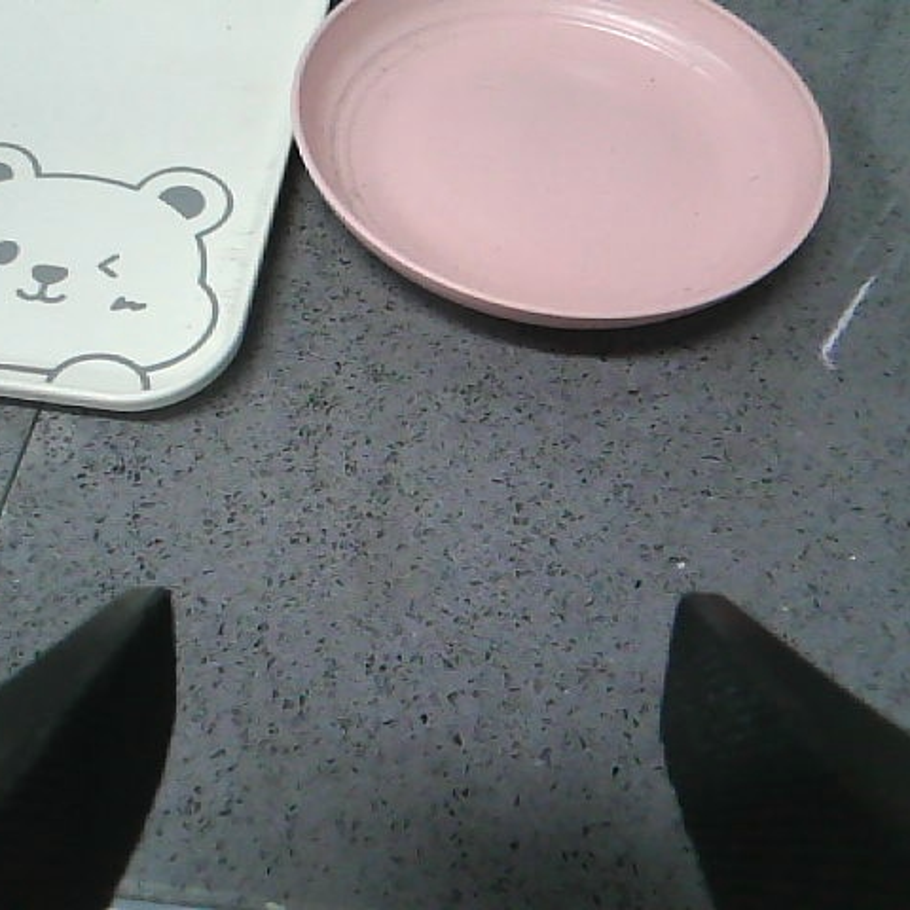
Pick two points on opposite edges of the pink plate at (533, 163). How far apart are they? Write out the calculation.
Actual span ≈ 18.7 cm
Edge pixels: (308, 163), (829, 163)
Apparent span = 829 - 308 = 521 px
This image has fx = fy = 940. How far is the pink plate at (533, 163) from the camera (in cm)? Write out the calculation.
Depth = focal length · actual span / apparent span = 940 · 18.7 / 521 = 33.7 cm
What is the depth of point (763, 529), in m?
0.29
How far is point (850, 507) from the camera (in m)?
0.30
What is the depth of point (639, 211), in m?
0.35
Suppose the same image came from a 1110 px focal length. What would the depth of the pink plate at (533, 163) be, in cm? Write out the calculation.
Depth = focal length · actual span / apparent span = 1110 · 18.7 / 521 = 39.8 cm
